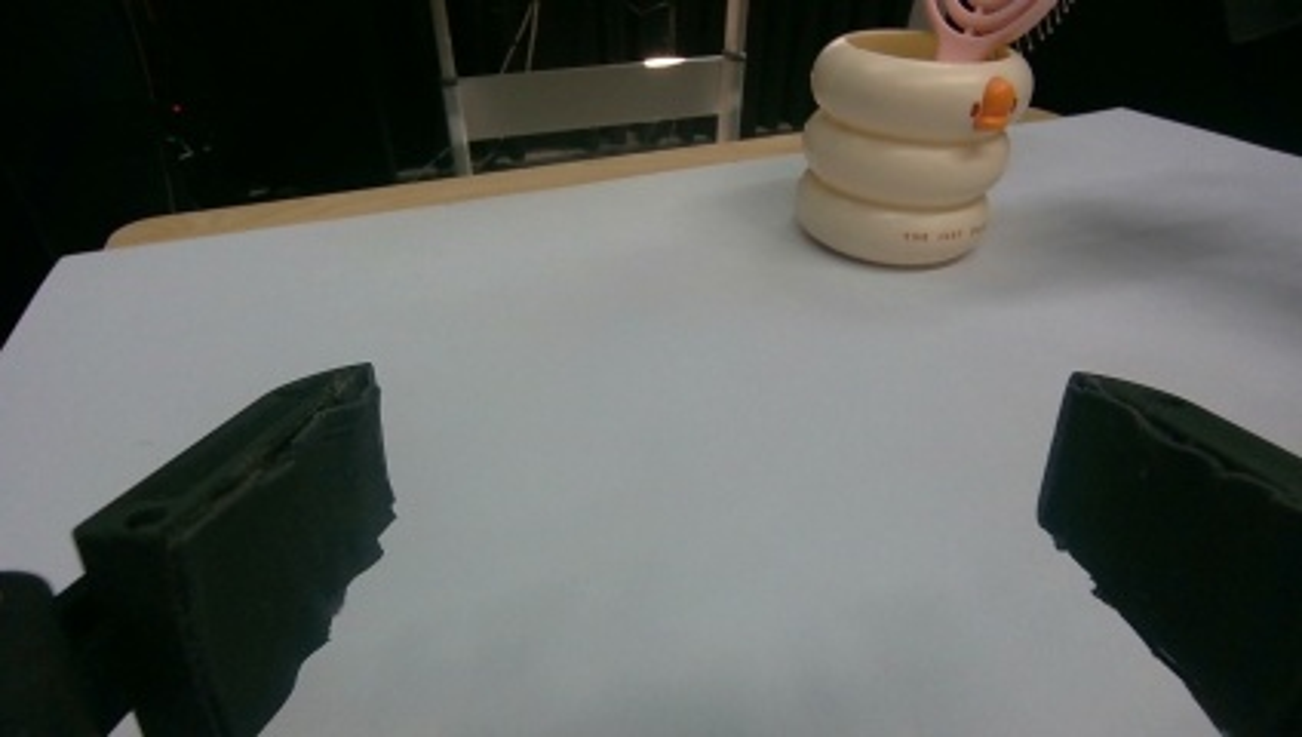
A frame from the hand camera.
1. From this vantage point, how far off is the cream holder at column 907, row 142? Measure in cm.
That's 30.8 cm.
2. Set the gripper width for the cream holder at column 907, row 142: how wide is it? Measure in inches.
3.8 in or so.
